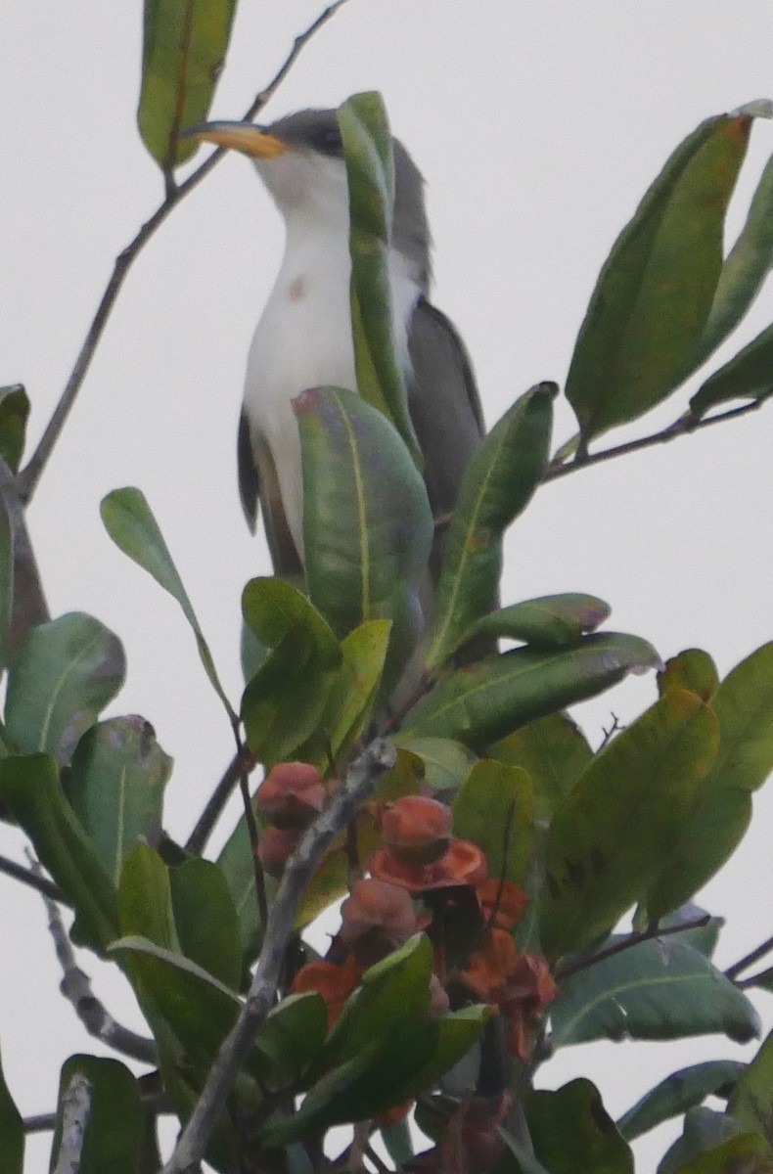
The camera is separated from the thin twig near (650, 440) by 71.0cm.
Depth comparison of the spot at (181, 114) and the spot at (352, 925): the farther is the spot at (181, 114).
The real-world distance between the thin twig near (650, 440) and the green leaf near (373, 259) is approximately 9.0cm.
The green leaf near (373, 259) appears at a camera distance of 68.1cm.
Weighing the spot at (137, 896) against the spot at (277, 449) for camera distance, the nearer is the spot at (137, 896).
